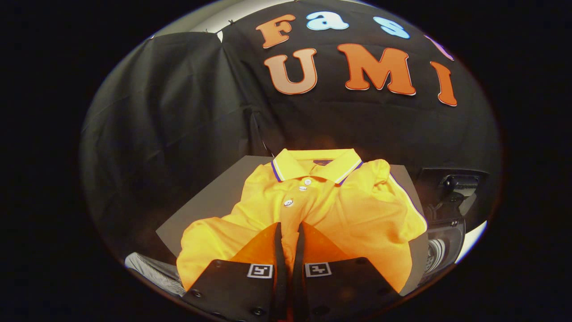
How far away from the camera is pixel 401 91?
0.461m

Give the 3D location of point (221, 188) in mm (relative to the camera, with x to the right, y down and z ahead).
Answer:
(-142, 52, 278)

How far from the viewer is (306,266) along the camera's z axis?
0.215ft

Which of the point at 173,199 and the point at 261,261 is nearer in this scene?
the point at 261,261

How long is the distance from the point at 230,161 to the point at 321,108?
68.3cm

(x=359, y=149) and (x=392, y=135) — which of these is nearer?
(x=392, y=135)

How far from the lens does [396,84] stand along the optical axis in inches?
17.61

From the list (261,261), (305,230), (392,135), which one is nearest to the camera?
(261,261)

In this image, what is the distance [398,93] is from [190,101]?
1085mm

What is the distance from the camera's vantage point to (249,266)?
2.51 inches

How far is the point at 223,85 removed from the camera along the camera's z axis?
71.6cm

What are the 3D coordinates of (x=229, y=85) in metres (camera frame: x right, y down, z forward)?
(-0.390, -0.604, 0.748)

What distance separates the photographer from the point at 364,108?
63.2 centimetres

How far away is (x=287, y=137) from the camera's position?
101.3 centimetres

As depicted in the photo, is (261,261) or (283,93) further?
(283,93)

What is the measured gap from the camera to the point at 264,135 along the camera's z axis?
1.062 metres

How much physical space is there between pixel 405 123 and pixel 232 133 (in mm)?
1023

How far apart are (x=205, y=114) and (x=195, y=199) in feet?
2.219

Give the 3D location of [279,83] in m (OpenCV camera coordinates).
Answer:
(-0.063, -0.582, 0.757)

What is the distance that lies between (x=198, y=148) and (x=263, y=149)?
0.510m

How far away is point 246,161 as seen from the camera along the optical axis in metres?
0.376

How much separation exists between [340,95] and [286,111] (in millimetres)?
366

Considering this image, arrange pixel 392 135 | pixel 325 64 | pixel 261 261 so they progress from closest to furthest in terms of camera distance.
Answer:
pixel 261 261, pixel 325 64, pixel 392 135
